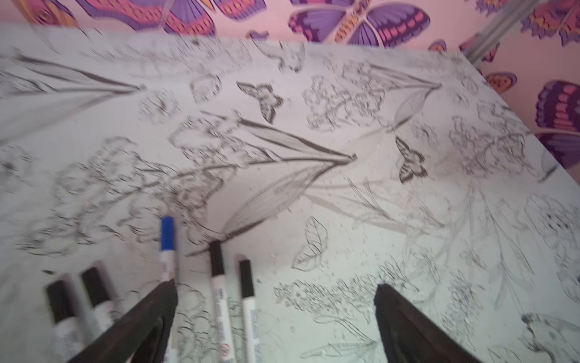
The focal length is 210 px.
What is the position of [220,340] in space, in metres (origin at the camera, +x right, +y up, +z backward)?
(-0.065, -0.136, -0.195)

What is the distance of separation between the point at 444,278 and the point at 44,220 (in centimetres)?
46.8

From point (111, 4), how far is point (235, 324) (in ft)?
1.594

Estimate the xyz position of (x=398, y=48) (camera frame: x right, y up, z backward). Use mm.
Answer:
(269, 313, -546)

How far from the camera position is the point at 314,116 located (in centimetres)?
36.5

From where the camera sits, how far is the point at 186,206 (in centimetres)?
24.6

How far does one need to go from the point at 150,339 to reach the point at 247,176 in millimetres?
214

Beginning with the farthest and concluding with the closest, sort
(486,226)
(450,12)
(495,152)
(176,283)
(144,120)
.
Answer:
1. (450,12)
2. (495,152)
3. (486,226)
4. (144,120)
5. (176,283)

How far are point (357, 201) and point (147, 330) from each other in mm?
278

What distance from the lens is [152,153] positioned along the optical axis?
0.860 feet

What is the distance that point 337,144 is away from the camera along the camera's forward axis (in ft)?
1.144

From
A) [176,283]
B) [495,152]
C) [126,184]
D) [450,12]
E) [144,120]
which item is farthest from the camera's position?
[450,12]

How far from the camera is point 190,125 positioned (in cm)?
29.5

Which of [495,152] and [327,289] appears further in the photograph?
[495,152]

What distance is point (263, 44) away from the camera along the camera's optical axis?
41.9cm

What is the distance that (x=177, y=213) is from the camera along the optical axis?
240 mm

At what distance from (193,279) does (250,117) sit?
0.222 m

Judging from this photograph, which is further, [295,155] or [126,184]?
[295,155]

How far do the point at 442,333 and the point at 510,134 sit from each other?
1.960 feet

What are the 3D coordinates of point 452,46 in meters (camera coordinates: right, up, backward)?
(0.433, 0.339, -0.594)

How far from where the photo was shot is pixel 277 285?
0.774 feet

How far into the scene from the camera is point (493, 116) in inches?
19.63

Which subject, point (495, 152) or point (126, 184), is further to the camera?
point (495, 152)
